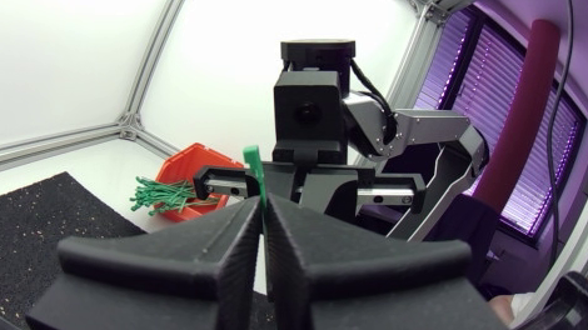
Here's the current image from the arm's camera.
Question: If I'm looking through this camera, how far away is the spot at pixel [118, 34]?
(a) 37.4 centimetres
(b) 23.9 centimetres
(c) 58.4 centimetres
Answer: (c) 58.4 centimetres

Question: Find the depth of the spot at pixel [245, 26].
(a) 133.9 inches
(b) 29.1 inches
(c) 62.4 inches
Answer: (b) 29.1 inches

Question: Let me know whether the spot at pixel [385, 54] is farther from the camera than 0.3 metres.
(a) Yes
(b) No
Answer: (a) Yes

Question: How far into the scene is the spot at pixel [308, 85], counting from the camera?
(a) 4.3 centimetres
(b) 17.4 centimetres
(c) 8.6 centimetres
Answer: (b) 17.4 centimetres

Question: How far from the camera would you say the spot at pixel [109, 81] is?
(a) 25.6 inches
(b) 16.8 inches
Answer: (a) 25.6 inches

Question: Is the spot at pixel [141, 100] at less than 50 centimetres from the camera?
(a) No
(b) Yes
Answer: (a) No

